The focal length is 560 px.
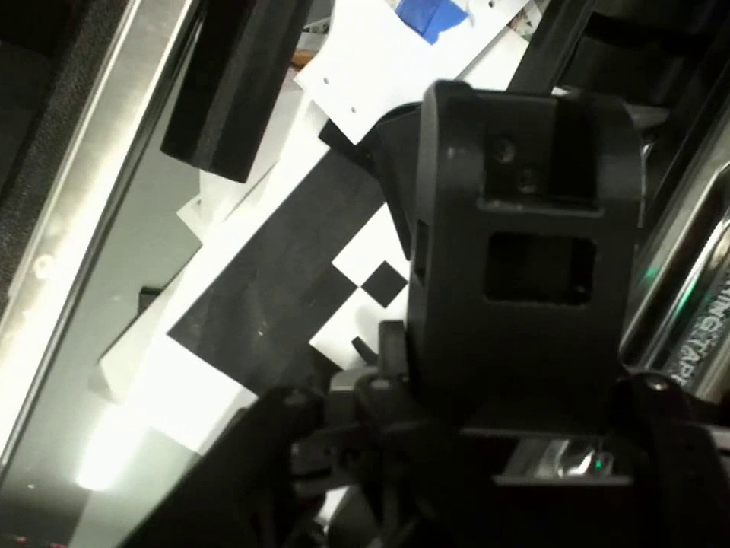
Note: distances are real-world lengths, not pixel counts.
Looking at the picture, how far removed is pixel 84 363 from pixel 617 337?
0.854 feet

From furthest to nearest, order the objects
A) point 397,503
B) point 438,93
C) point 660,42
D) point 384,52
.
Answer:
point 660,42 > point 384,52 > point 438,93 > point 397,503

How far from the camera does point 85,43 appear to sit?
87.2cm

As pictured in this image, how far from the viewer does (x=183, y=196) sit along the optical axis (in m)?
0.282

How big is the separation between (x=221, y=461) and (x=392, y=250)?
22.2 cm

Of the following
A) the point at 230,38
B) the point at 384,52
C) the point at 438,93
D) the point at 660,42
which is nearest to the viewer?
the point at 438,93

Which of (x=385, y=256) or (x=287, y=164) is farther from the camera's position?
(x=385, y=256)

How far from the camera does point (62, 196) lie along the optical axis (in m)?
0.204

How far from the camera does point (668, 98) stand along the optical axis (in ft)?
1.015

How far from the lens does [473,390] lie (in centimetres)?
12.6

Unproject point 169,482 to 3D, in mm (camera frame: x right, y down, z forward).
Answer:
(-110, 117, 317)

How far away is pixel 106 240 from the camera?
278mm

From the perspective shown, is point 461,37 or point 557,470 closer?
point 557,470

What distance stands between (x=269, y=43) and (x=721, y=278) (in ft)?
0.666

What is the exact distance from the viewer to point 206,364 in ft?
0.991

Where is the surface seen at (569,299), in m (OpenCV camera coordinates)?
(0.046, 0.006, 0.125)

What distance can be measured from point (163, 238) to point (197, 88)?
82mm

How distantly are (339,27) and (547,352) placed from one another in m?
0.202

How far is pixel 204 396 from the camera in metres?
0.307

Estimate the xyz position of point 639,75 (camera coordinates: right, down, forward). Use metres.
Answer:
(0.151, -0.109, 0.303)

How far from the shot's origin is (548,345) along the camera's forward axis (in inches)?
4.87

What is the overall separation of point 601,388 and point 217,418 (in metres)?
0.237

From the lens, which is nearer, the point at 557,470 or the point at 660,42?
the point at 557,470
